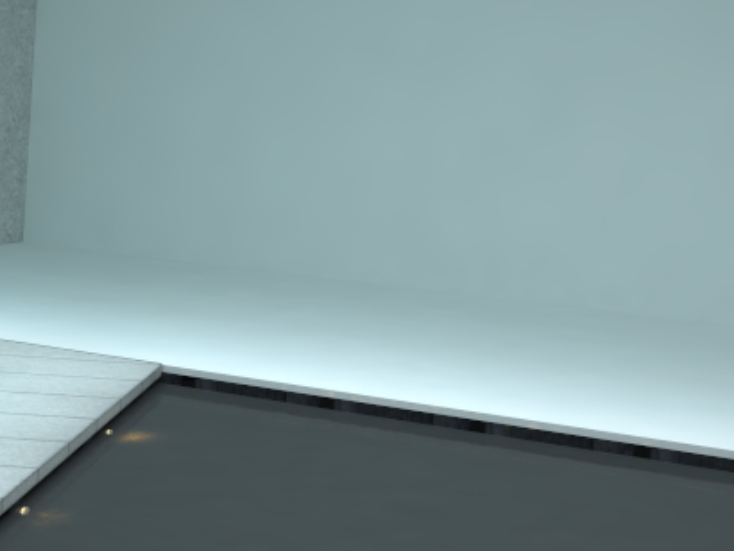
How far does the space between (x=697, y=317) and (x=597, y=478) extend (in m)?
2.64

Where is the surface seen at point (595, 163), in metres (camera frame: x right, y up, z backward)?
(0.99, 0.48, -6.86)

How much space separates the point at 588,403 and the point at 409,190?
2.56m

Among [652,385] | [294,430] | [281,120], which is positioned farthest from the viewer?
[281,120]

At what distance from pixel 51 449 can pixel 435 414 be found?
1226 millimetres

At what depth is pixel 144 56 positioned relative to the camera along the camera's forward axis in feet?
25.9

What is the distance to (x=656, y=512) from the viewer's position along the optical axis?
3.93 m

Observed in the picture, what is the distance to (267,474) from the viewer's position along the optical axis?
4115mm

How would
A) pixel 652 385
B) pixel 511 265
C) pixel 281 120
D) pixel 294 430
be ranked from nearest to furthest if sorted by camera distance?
pixel 294 430, pixel 652 385, pixel 511 265, pixel 281 120

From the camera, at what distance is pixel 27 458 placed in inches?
154

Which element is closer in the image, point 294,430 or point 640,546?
point 640,546

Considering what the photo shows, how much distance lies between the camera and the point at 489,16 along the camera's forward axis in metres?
7.03

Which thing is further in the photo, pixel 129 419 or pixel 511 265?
pixel 511 265

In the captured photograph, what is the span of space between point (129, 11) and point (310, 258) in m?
1.58

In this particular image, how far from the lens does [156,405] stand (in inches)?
191

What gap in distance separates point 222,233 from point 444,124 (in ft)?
4.24

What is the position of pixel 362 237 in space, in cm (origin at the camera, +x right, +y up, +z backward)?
(-2, 18, -742)

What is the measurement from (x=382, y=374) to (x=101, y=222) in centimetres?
326

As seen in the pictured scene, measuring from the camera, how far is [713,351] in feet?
19.6

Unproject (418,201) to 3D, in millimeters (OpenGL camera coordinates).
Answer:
(234, 339, -7269)

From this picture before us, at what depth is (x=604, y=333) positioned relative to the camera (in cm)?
626

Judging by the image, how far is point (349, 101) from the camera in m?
7.39

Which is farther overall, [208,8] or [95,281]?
[208,8]
